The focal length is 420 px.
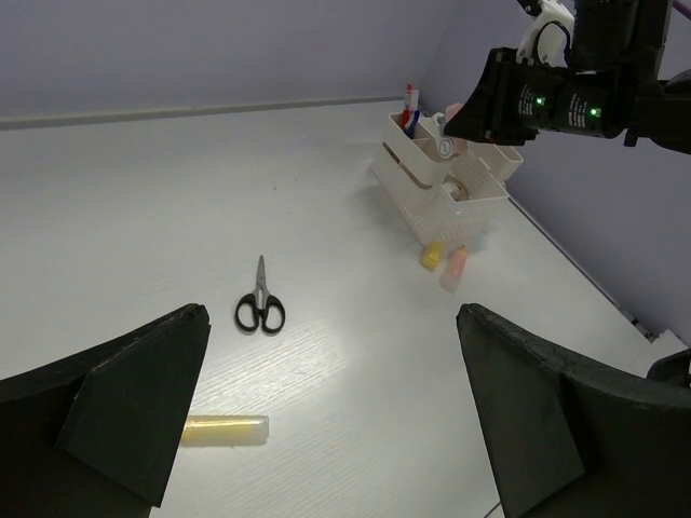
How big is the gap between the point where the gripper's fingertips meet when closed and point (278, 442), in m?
0.317

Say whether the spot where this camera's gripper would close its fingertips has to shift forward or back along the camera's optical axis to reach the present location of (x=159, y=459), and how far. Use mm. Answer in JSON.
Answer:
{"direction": "back", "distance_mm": 36}

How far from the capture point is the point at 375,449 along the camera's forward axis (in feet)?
1.457

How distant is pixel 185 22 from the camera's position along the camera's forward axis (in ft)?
2.000

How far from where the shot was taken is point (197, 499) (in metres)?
0.365

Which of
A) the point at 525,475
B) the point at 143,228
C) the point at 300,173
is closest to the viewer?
the point at 525,475

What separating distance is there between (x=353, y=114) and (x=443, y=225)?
351mm

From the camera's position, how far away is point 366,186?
0.718 m

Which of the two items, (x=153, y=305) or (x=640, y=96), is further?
(x=153, y=305)

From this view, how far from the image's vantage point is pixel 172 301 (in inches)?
18.57

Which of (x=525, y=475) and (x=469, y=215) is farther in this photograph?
(x=469, y=215)

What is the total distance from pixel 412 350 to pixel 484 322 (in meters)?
0.426

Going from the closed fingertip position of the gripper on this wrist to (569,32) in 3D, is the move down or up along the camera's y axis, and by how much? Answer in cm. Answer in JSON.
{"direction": "up", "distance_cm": 25.1}

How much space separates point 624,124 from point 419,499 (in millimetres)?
411

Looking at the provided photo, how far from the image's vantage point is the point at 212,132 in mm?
674

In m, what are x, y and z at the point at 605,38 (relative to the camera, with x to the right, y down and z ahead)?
(0.219, -0.193, 0.357)

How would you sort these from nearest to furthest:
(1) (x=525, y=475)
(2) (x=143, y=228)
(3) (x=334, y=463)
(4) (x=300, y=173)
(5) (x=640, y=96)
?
(1) (x=525, y=475) → (5) (x=640, y=96) → (3) (x=334, y=463) → (2) (x=143, y=228) → (4) (x=300, y=173)

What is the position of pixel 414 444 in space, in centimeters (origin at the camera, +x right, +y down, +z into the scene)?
(7.2, 19.7, 46.2)

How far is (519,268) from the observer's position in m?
0.718

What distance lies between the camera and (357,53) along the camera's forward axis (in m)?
0.838

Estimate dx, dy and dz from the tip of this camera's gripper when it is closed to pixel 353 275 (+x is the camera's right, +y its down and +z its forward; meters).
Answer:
(0.013, -0.001, 0.434)

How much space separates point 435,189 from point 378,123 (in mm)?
320

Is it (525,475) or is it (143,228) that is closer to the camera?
(525,475)

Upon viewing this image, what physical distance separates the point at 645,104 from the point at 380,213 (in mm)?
391

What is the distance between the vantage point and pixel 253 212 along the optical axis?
1.955ft

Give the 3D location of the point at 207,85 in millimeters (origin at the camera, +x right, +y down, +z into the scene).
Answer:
(-239, -303, 711)

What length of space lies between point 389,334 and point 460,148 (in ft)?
0.848
